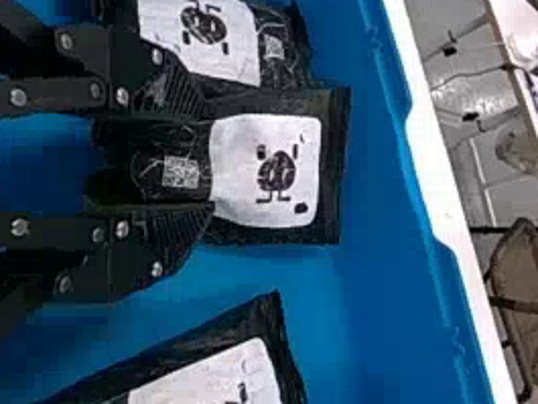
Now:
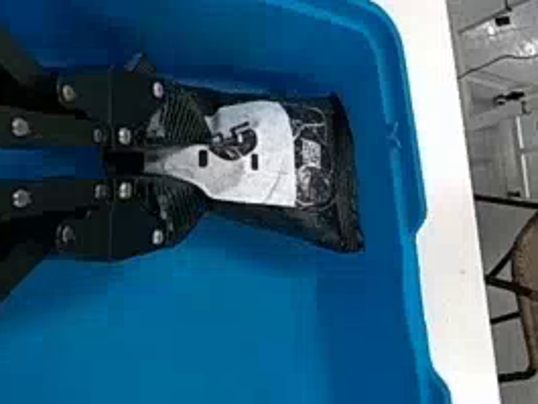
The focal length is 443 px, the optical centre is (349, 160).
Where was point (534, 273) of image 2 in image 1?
[514, 287]
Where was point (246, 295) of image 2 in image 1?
hidden
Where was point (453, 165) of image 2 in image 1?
[425, 123]
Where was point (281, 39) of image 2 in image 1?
out of view
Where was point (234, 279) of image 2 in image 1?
hidden
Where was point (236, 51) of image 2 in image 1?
out of view
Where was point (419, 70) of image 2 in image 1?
hidden
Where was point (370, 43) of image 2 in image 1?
out of view
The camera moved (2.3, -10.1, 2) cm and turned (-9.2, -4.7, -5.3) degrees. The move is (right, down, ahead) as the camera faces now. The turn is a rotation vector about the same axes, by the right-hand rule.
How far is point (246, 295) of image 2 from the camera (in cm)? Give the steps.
Same point in image 1: hidden, so can't triangulate
Depth by eye ≈ 24.0 cm
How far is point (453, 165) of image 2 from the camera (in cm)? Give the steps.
Same point in image 1: (425, 123)
Lens distortion: small
With the camera's turn undone = (425, 123) rotated by (9.2, 4.7, 5.3) degrees = (472, 58)
Shift in y = 58 − 165 = -107 px
Pixels from centre = 58 − 160 = -102 px
Depth = (focal length × move down − pixels from centre × move ahead) ÷ shift = (443 × (-10.1) − (-102) × 2) ÷ (-107) = (-4474.3 − (-204)) ÷ (-107) = -4270.3 ÷ (-107) = 39.9 cm
